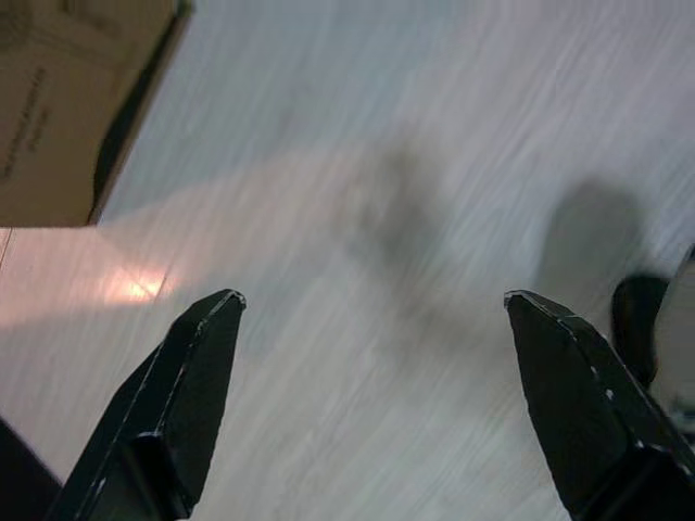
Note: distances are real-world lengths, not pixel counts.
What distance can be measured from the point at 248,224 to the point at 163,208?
162 millimetres

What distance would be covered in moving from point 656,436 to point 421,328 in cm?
50.6

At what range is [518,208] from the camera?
51.6 centimetres

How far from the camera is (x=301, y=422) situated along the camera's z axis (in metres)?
0.636

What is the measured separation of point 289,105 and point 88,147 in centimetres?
30.4

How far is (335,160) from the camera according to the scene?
1.956 feet

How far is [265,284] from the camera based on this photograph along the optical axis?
645 mm

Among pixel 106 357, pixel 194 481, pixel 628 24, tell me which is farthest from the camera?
pixel 106 357

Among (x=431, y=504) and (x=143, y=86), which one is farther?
(x=143, y=86)

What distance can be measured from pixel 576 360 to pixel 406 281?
0.490 metres

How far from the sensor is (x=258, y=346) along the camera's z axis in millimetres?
655

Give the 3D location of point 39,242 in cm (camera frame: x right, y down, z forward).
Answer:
(-56.9, -3.2, 80.5)

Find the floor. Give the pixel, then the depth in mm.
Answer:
[434, 164], 548 mm

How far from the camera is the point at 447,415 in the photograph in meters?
0.559

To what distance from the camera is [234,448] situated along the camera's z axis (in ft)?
2.235

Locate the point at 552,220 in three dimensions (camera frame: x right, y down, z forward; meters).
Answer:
(0.229, -0.045, 0.503)

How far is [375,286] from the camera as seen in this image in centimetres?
58.5

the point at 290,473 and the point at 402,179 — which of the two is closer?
the point at 402,179
